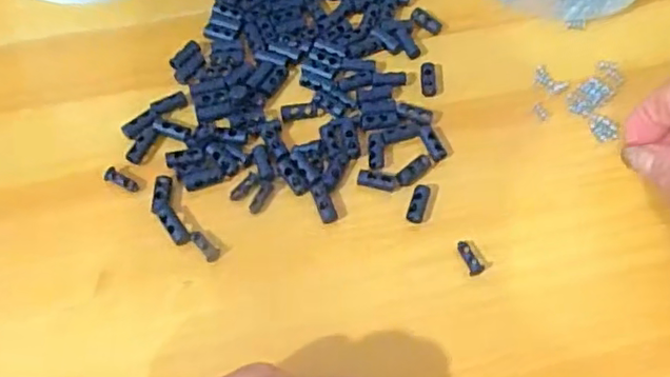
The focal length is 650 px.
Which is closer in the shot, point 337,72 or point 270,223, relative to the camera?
point 270,223

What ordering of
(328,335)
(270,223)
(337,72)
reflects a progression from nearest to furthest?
1. (328,335)
2. (270,223)
3. (337,72)

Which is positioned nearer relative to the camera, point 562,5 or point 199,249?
point 199,249

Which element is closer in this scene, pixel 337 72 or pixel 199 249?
pixel 199 249

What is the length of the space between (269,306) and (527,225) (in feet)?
0.419

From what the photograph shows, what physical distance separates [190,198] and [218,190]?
0.014 m

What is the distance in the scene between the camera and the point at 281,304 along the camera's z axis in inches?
10.97

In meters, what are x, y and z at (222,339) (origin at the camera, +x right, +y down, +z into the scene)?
(-0.047, 0.063, 0.271)

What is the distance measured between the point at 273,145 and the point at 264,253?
0.182 feet

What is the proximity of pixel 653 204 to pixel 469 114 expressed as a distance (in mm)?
99

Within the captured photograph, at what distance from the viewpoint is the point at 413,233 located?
0.989 ft

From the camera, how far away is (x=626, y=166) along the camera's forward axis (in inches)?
12.62

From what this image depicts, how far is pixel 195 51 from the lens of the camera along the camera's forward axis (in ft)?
1.129

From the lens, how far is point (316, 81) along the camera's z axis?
1.106 ft

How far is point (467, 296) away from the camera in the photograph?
28.6 centimetres

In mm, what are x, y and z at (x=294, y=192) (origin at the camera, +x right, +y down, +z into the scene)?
(-19, 2, 306)

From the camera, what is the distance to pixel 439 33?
0.362m

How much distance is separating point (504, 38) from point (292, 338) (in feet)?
0.678

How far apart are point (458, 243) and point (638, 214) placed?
9.0cm

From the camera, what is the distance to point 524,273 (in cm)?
29.4

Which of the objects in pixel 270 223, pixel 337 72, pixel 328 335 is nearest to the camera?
pixel 328 335

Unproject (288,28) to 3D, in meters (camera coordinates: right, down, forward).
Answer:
(-0.026, -0.087, 0.353)

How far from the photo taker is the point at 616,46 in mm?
358
